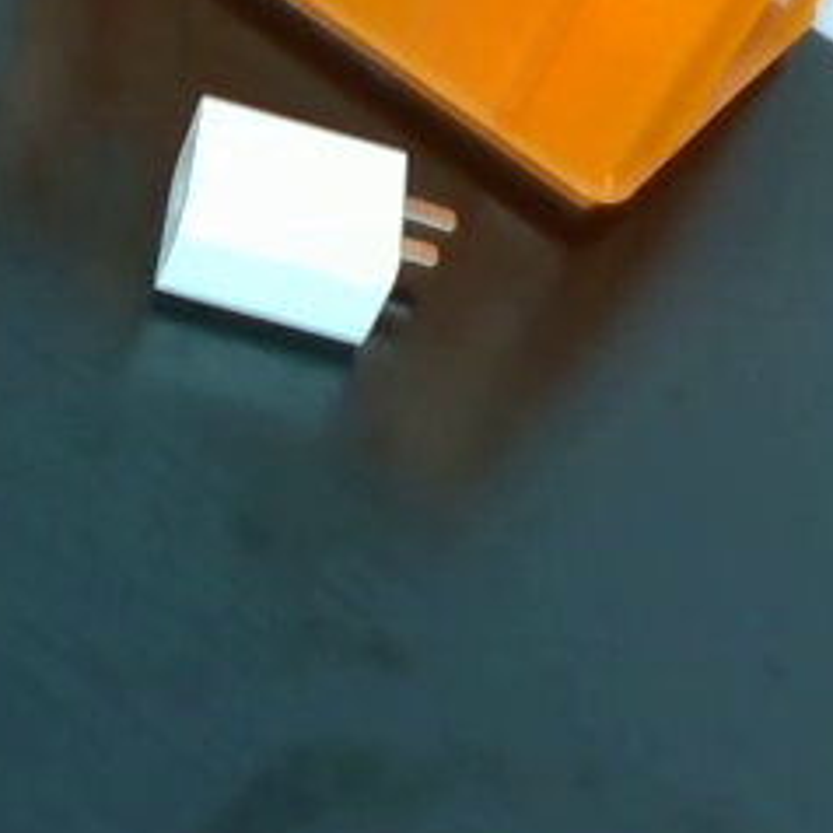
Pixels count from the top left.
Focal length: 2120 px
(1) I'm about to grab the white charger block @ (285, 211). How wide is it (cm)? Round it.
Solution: 5
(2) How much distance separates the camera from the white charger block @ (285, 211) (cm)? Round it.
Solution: 49
